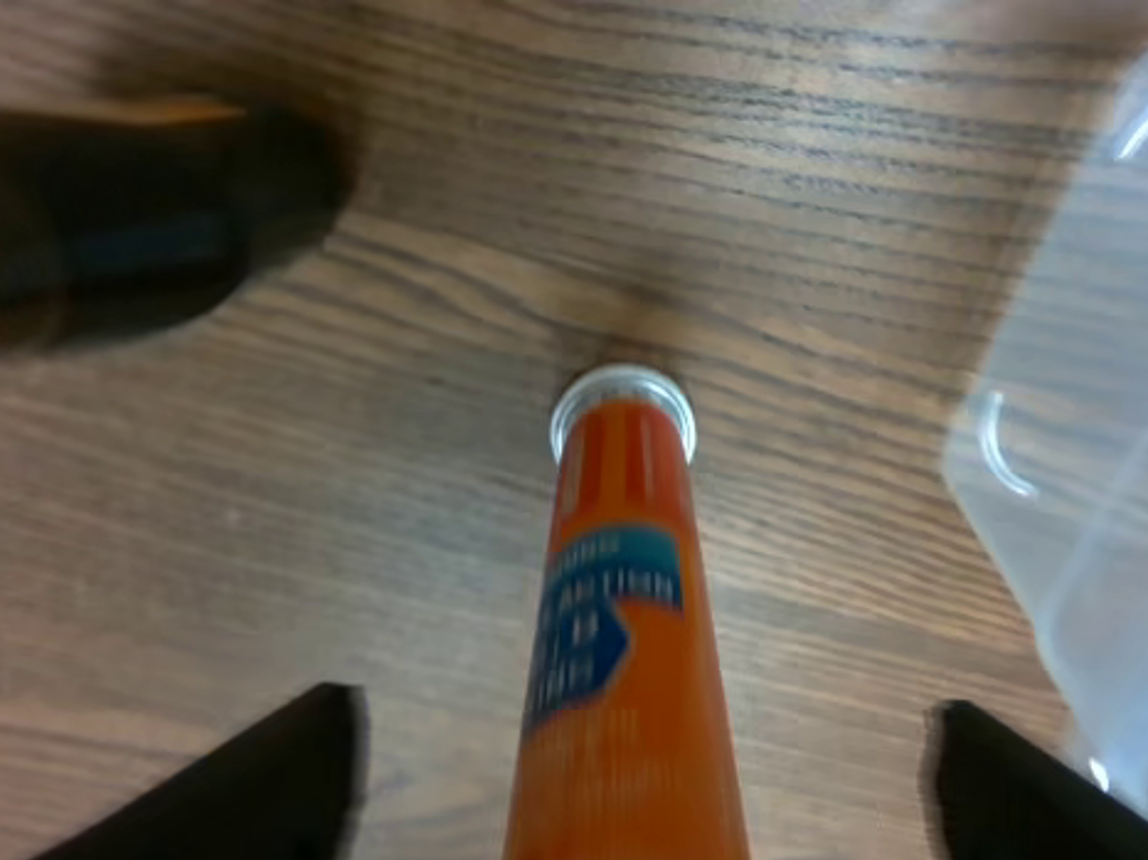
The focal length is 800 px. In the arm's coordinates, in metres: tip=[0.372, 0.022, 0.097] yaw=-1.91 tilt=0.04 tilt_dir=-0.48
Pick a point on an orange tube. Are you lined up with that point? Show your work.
Orange tube: at (626, 816)
Going straight down, the gripper lands at: (635, 729)
Error right in the image: about 0.000 m
Error up in the image: about 0.002 m
Image right, in the arm's axes = (cos(yaw), sin(yaw)) = (cos(-1.91), sin(-1.91)) = (-0.333, -0.943)
Image up, in the arm's axes = (-sin(yaw), cos(yaw)) = (0.943, -0.333)
Move = error right * image right + error up * image up = 0.000 * (-0.333, -0.943) + 0.002 * (0.943, -0.333) = (0.002, -0.001) m
New position = tip + move = (0.372, 0.022) + (0.002, -0.001) = (0.374, 0.021) m
Distance to move = sqrt(0.002^2 + (-0.001)^2) = 0.002 m
Lined up (within 0.02 m)? 0.002 < 0.02, so yes
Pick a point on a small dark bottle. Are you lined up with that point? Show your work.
Small dark bottle: at (62, 225)
Going straight down, the gripper lands at: (635, 729)
Error right in the image: about -0.069 m
Error up in the image: about 0.054 m
Image right, in the arm's axes = (cos(yaw), sin(yaw)) = (cos(-1.91), sin(-1.91)) = (-0.333, -0.943)
Image up, in the arm's axes = (-sin(yaw), cos(yaw)) = (0.943, -0.333)
Move = error right * image right + error up * image up = -0.069 * (-0.333, -0.943) + 0.054 * (0.943, -0.333) = (0.074, 0.047) m
New position = tip + move = (0.372, 0.022) + (0.074, 0.047) = (0.446, 0.069) m
Distance to move = sqrt(0.074^2 + 0.047^2) = 0.088 m
Lined up (within 0.02 m)? 0.088 >= 0.02, so no
